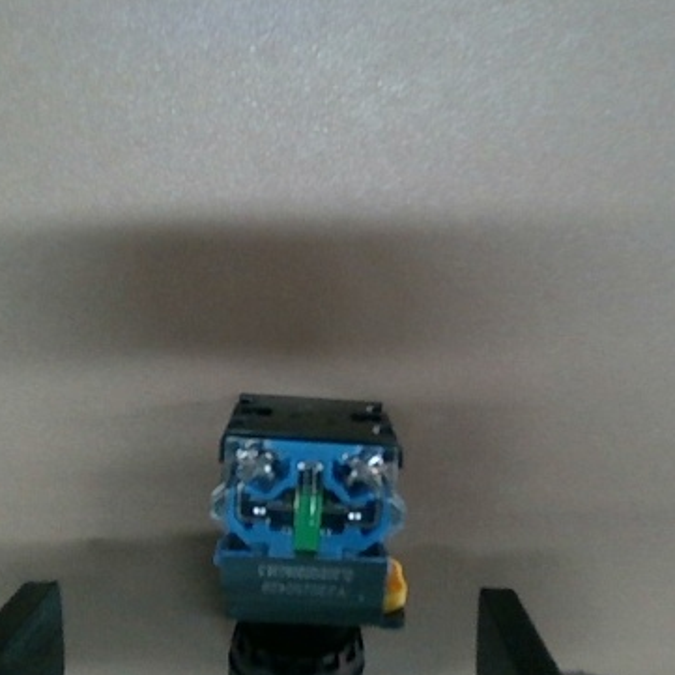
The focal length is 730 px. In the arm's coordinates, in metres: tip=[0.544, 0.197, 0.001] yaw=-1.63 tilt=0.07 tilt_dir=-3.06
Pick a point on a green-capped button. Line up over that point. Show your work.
Green-capped button: pixel (305, 537)
Where the gripper would land: (276, 606)
Gap right in the picture ≈ 0.007 m
Gap up in the picture ≈ 0.026 m
Picture right, in the arm's axes = (cos(yaw), sin(yaw)) = (cos(-1.63), sin(-1.63)) = (-0.059, -0.998)
Picture up, in the arm's axes = (-sin(yaw), cos(yaw)) = (0.998, -0.059)
Move = gap right · picture right + gap up · picture up = 0.007 · (-0.059, -0.998) + 0.026 · (0.998, -0.059) = (0.026, -0.009) m
Target = tip + move = (0.544, 0.197) + (0.026, -0.009) = (0.570, 0.188) m
Distance to move = √(0.026² + (-0.009)²) = 0.028 m
Lined up to begin with (within 0.02 m)? 0.028 ≥ 0.02, so no
